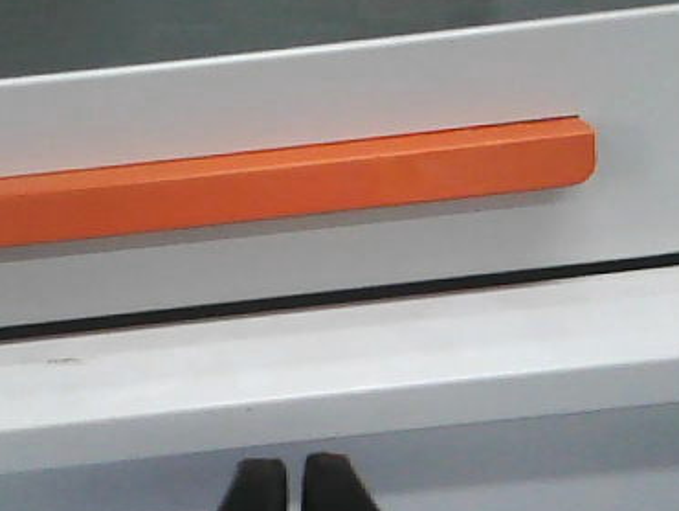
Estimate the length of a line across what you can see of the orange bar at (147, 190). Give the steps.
True span: about 2.7 cm
Edge pixels: (145, 164), (152, 230)
Span in the image = sqrt((152 - 145)^2 + (230 - 164)^2) = 66 px
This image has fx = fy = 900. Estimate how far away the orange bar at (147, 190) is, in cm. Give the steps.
Distance = focal length * true span / span in the image = 900 * 2.7 / 66 = 36.8 cm
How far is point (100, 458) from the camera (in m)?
0.345
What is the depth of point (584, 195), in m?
0.376
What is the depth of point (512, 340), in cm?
35.7
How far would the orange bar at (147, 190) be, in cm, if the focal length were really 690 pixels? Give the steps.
Distance = focal length * true span / span in the image = 690 * 2.7 / 66 = 28.2 cm
